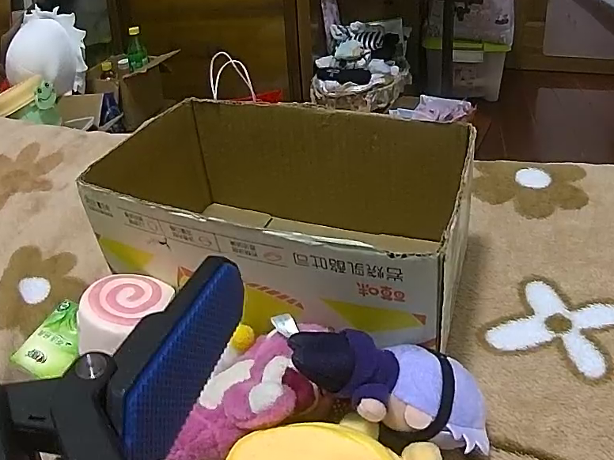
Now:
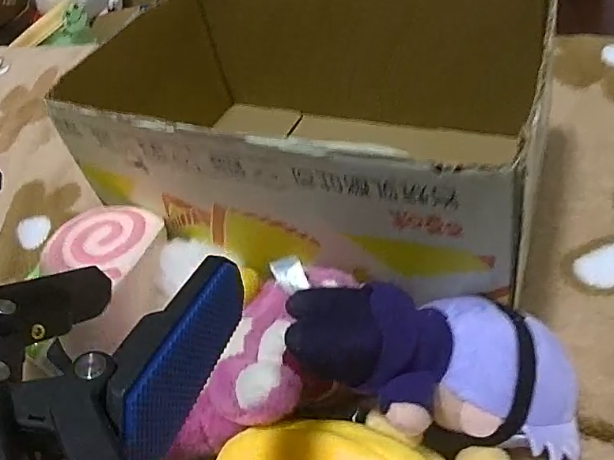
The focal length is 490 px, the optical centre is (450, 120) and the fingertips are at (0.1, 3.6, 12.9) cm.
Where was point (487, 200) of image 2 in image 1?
[422, 276]
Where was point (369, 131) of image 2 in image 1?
[329, 231]
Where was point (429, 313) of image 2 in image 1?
[383, 352]
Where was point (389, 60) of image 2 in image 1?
[346, 178]
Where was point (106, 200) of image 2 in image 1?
[116, 268]
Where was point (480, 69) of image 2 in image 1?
[415, 189]
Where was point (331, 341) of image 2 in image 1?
[322, 359]
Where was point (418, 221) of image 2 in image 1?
[376, 290]
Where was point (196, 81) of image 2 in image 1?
[186, 180]
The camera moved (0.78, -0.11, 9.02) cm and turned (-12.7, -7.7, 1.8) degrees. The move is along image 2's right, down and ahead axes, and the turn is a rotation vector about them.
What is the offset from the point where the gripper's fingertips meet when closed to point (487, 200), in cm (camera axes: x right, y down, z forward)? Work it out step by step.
In image 1: (422, 276)
Lens distortion: too large to triangulate
Depth: about 14.8 cm
Right of the camera = (x - centre x) * depth / focal length = (487 - 450) * 14.8 / 490 = 1.1 cm
Down from the camera = (y - centre y) * depth / focal length = (200 - 120) * 14.8 / 490 = 2.4 cm
Offset = (right, down, depth) - fingertips = (1.1, 2.4, 14.8) - (0.1, 3.6, 12.9) = (1.0, -1.2, 1.9) cm
Between the fingers? no
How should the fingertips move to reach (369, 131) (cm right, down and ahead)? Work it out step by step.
In image 1: (329, 231)
Lens distortion: too large to triangulate
Depth: about 32.5 cm
Right of the camera = (x - centre x) * depth / focal length = (369 - 450) * 32.5 / 490 = -5.4 cm
Down from the camera = (y - centre y) * depth / focal length = (131 - 120) * 32.5 / 490 = 0.7 cm
Offset = (right, down, depth) - fingertips = (-5.4, 0.7, 32.5) - (0.1, 3.6, 12.9) = (-5.5, -2.9, 19.6) cm
Between the fingers? no
